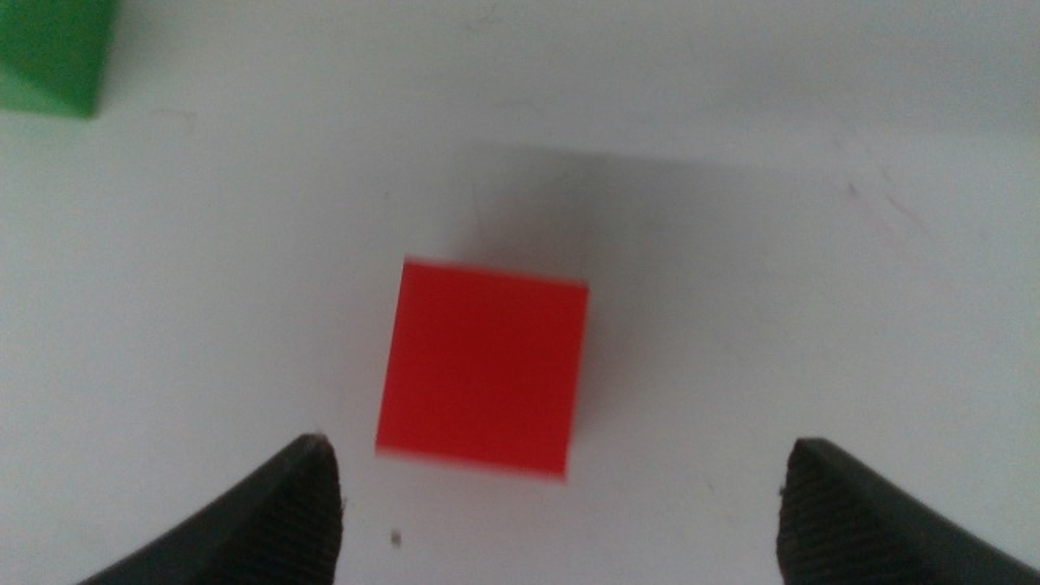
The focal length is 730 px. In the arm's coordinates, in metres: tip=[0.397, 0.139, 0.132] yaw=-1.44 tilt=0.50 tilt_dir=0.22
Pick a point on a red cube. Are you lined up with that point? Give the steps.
Red cube: pixel (485, 366)
Going straight down, the gripper lands at: (559, 453)
Offset right in the picture ~ -0.019 m
Offset up in the picture ~ 0.022 m
Picture right, in the arm's axes = (cos(yaw), sin(yaw)) = (cos(-1.44), sin(-1.44)) = (0.130, -0.991)
Picture up, in the arm's axes = (-sin(yaw), cos(yaw)) = (0.991, 0.130)
Move = offset right * picture right + offset up * picture up = -0.019 * (0.130, -0.991) + 0.022 * (0.991, 0.130) = (0.019, 0.022) m
New position = tip + move = (0.397, 0.139) + (0.019, 0.022) = (0.416, 0.161) m
Length of the move = sqrt(0.019**2 + 0.022**2) = 0.029 m
Lined up (within 0.02 m)? 0.029 >= 0.02, so no
